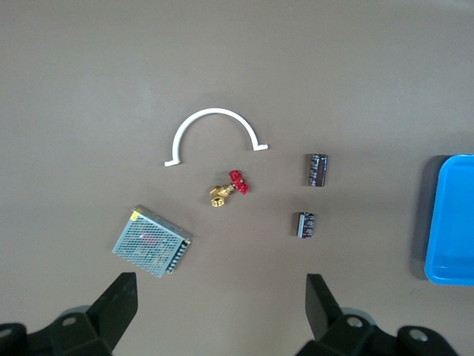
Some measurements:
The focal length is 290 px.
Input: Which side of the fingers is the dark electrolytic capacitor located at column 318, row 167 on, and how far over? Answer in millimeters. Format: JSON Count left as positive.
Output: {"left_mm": -159}
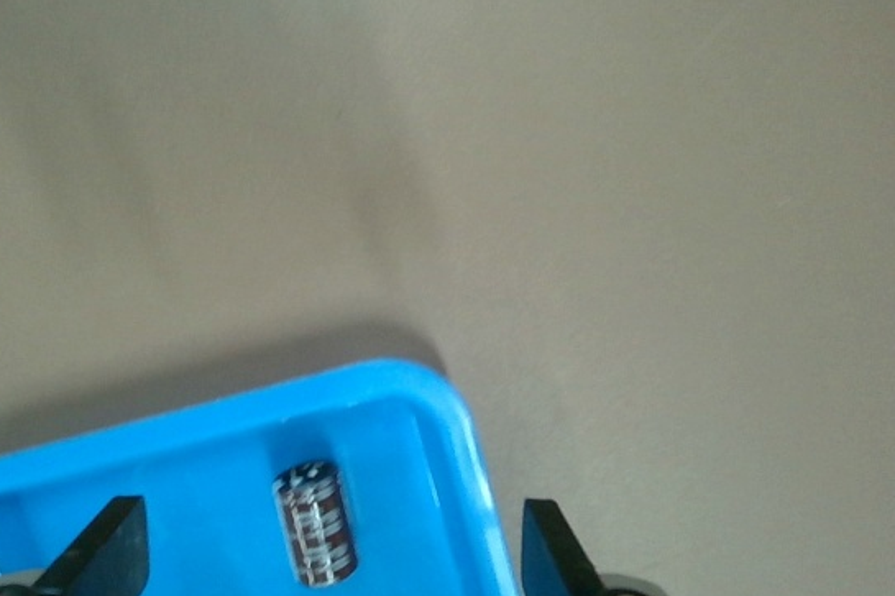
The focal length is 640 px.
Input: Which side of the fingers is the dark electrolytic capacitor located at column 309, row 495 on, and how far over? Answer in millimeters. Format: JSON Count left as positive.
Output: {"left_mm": 17}
